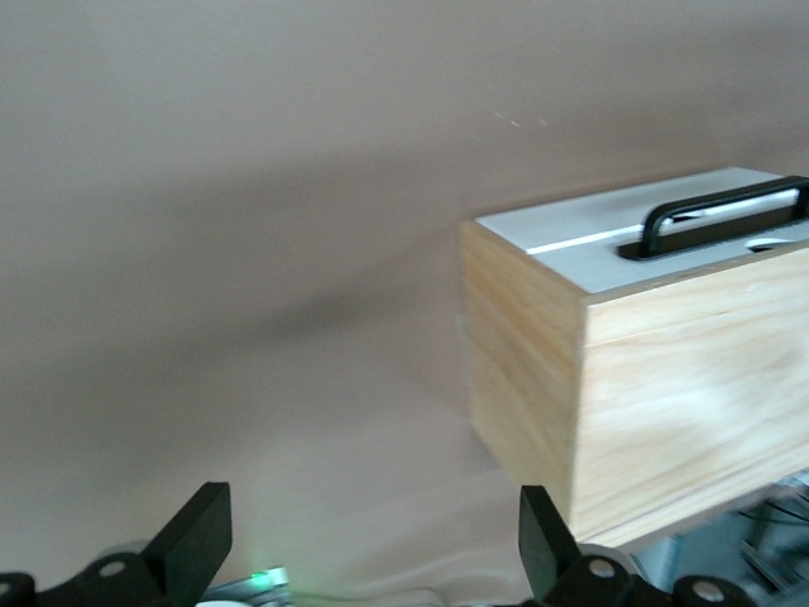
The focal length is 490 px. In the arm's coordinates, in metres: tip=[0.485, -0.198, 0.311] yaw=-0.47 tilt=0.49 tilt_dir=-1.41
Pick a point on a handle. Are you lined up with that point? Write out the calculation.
Handle: pixel (650, 243)
Where the gripper would land: (288, 226)
Offset right in the image: about 0.244 m
Offset up in the image: about 0.006 m, ignoring height (the point only appears below the landing spot because of the viewpoint)
Image right, in the arm's axes = (cos(yaw), sin(yaw)) = (cos(-0.47), sin(-0.47)) = (0.892, -0.453)
Image up, in the arm's axes = (-sin(yaw), cos(yaw)) = (0.453, 0.892)
Move = offset right * image right + offset up * image up = 0.244 * (0.892, -0.453) + 0.006 * (0.453, 0.892) = (0.220, -0.105) m
Target = tip + move = (0.485, -0.198) + (0.220, -0.105) = (0.705, -0.303) m
Length of the move = sqrt(0.220^2 + (-0.105)^2) = 0.244 m
Lined up (within 0.02 m)? 0.244 >= 0.02, so no
